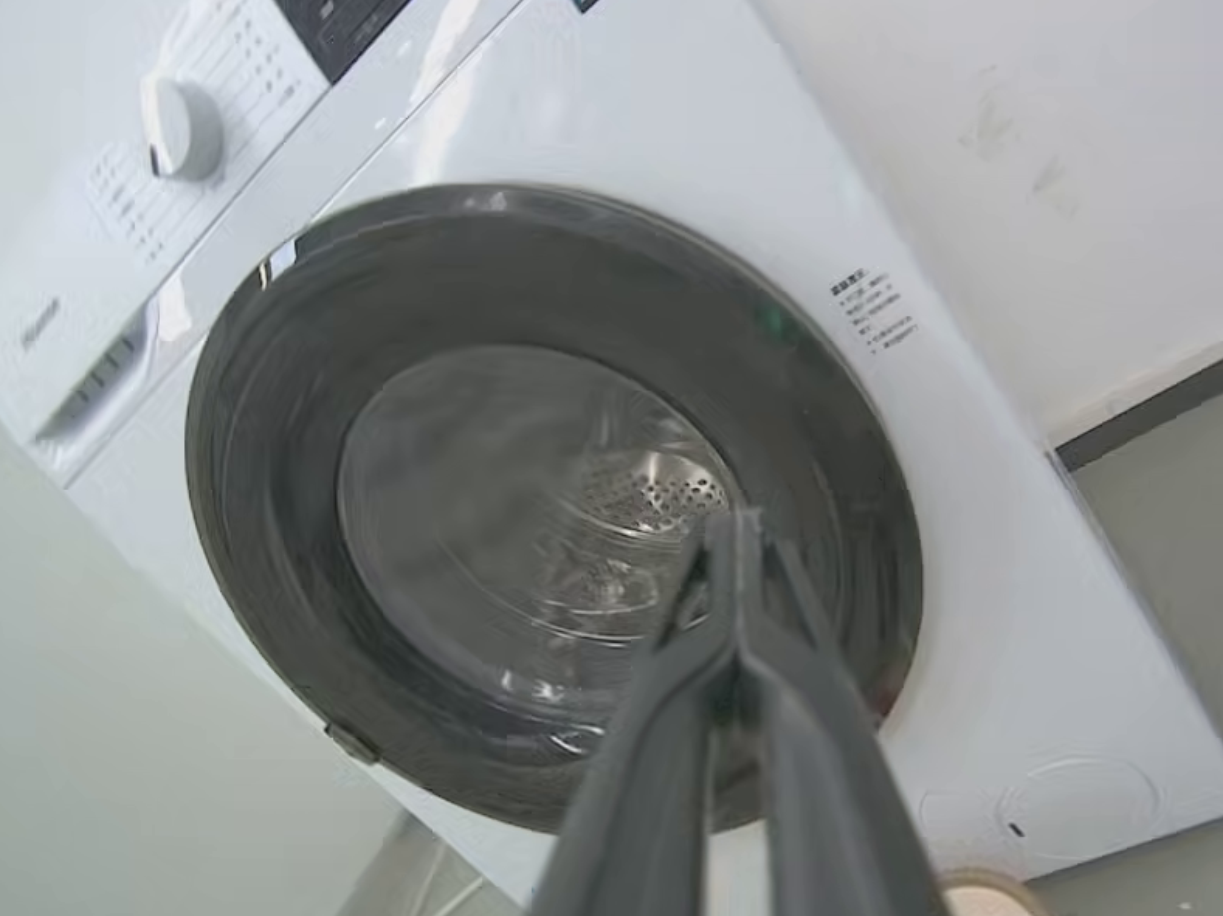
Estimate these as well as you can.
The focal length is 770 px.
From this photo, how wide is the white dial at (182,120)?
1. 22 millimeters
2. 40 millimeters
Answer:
2
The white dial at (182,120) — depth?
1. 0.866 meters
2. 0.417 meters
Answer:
2
